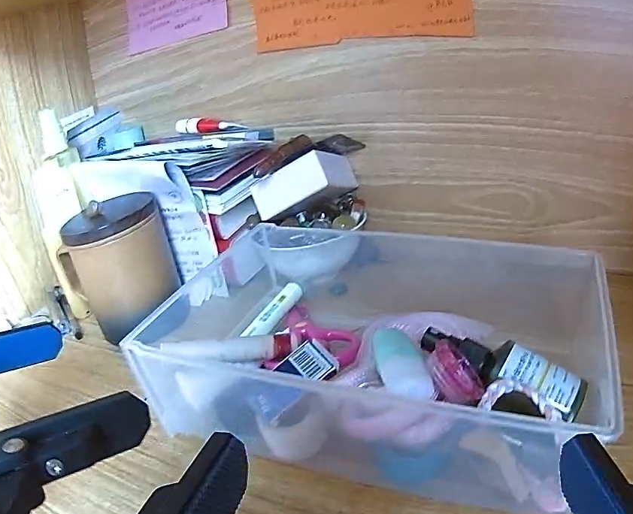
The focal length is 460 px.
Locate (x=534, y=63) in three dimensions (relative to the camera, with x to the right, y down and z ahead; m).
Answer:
(0.171, -0.167, 0.331)

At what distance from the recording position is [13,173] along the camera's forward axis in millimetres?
456

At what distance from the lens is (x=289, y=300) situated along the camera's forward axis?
1.200 feet

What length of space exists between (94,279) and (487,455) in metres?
0.323

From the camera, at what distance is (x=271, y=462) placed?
0.832 ft

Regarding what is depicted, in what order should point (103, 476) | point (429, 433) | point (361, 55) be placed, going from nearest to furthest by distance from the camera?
point (429, 433)
point (103, 476)
point (361, 55)

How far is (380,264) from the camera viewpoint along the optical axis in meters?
0.340

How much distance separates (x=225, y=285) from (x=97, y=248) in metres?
0.113

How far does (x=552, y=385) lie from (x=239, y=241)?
24.0cm

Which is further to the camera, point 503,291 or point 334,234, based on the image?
point 334,234

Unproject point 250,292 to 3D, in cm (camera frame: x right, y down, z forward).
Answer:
(-5.2, 2.7, 36.6)

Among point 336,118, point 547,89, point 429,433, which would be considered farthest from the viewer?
point 336,118

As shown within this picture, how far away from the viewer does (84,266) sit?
0.352m

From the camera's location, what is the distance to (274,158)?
1.279ft

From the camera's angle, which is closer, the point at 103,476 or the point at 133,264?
the point at 103,476

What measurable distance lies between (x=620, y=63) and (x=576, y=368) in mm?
250

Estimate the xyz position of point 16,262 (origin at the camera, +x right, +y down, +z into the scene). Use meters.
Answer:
(-0.359, -0.007, 0.470)

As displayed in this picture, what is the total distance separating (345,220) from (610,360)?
0.859 ft

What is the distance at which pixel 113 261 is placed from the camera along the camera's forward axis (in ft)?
1.148

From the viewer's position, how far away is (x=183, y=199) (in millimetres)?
395

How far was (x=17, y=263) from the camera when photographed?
0.470 meters

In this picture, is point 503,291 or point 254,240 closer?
point 503,291

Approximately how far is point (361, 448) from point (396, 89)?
12.24 inches
